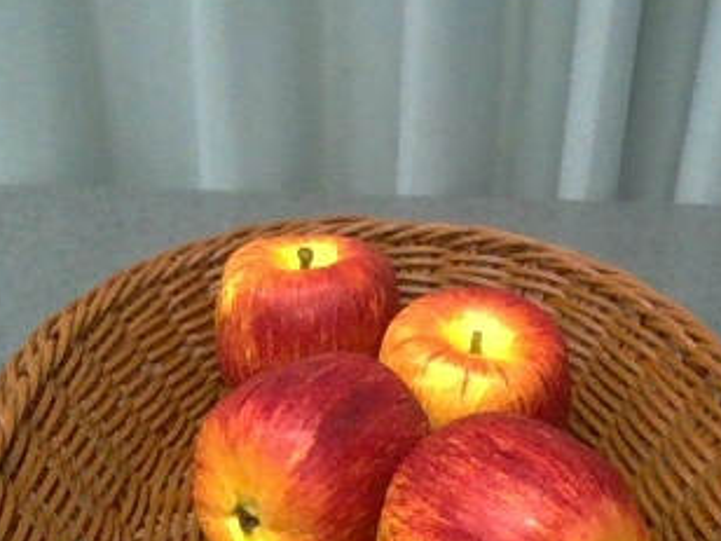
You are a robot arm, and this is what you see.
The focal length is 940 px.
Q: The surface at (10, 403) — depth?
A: 28.6cm.
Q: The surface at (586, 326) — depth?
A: 36.1cm.
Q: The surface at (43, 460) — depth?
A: 28.4cm.
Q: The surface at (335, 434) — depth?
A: 25.0cm.
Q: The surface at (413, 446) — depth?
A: 26.3cm.
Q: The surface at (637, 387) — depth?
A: 33.1cm.
